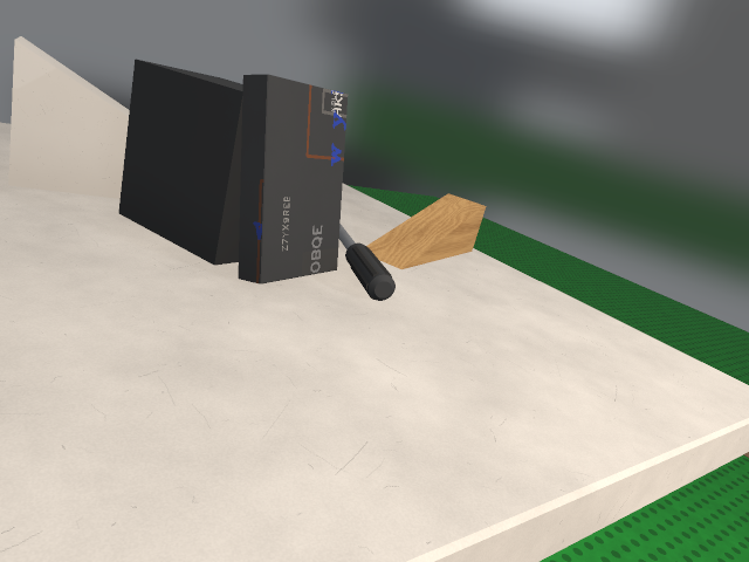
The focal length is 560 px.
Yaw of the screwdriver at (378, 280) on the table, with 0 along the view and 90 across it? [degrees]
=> 21 degrees
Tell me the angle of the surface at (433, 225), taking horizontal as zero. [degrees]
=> 18 degrees
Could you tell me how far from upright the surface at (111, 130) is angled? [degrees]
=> 0 degrees
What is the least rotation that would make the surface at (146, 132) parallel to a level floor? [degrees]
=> 90 degrees
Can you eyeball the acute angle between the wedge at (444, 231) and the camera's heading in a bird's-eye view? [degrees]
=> 28 degrees
